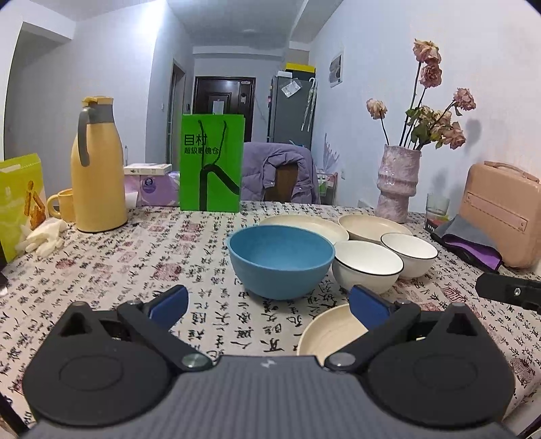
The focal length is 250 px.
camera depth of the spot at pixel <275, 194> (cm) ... 141
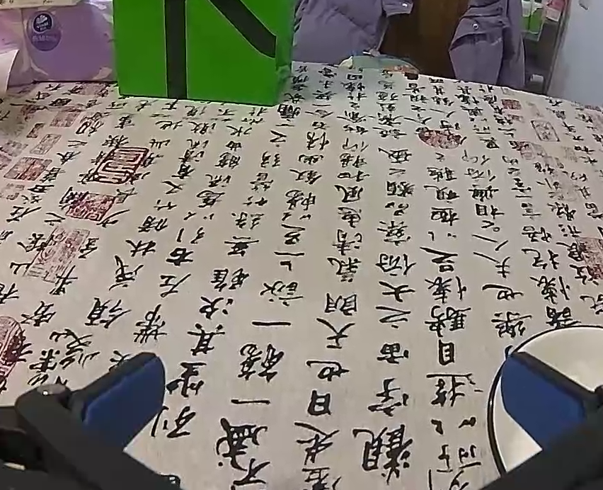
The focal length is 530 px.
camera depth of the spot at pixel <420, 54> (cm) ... 109
